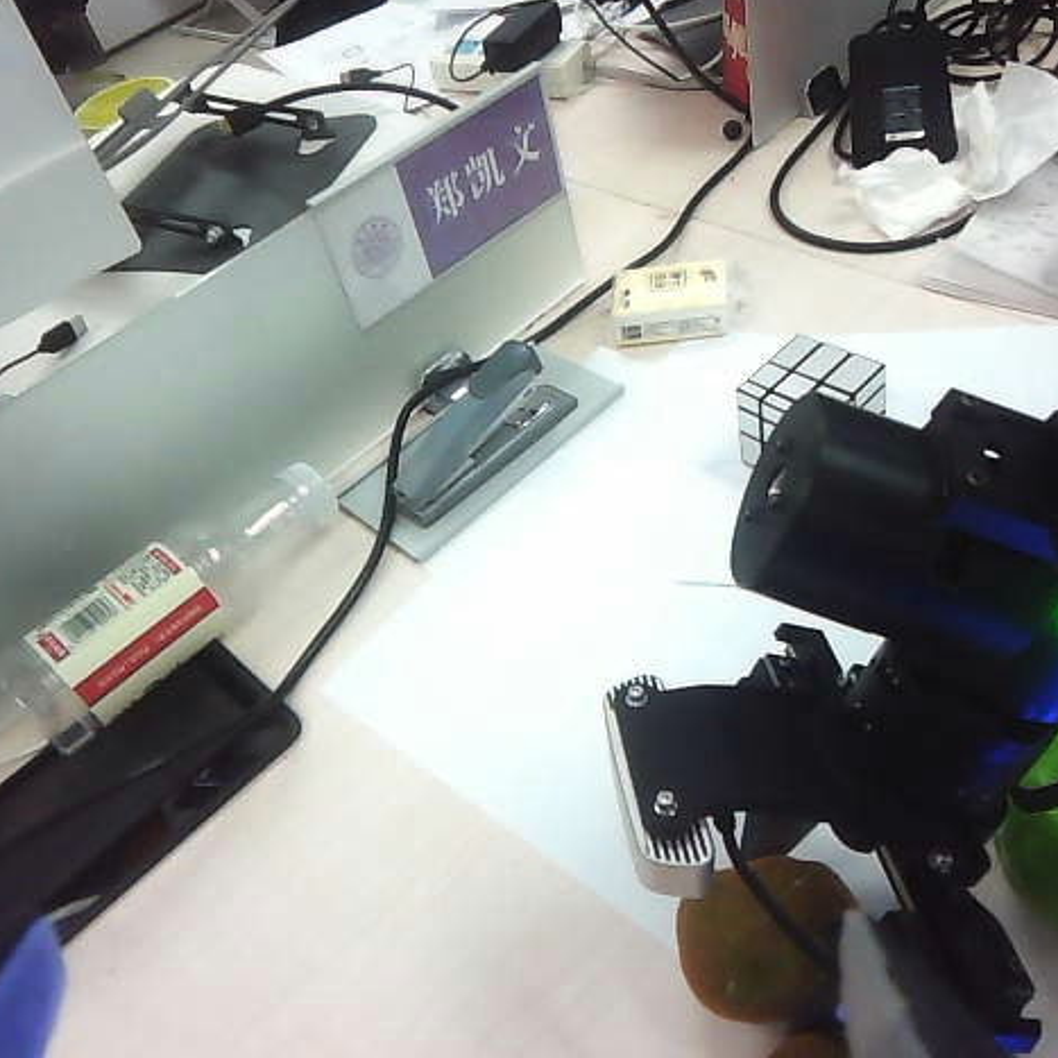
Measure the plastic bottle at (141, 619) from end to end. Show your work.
True span ≈ 19.7 cm
Opposite edges: (29, 708), (320, 478)
Apparent span = sqrt((320 - 29)^2 + (708 - 478)^2) = 371 px
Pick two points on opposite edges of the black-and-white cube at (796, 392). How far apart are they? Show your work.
True span ≈ 7.6 cm
Opposite edges: (740, 415), (874, 361)
Apparent span = sqrt((874 - 740)^2 + (415 - 361)^2) = 144 px
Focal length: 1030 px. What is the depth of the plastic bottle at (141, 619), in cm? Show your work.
Distance = focal length * true span / apparent span = 1030 * 19.7 / 371 = 54.7 cm
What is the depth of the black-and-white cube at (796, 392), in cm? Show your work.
Distance = focal length * true span / apparent span = 1030 * 7.6 / 144 = 54.4 cm
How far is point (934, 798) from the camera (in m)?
0.315
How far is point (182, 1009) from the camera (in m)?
0.455
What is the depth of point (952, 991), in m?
0.299
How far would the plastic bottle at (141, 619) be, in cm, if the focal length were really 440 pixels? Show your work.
Distance = focal length * true span / apparent span = 440 * 19.7 / 371 = 23.4 cm
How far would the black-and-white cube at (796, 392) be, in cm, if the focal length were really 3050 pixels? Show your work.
Distance = focal length * true span / apparent span = 3050 * 7.6 / 144 = 161.0 cm
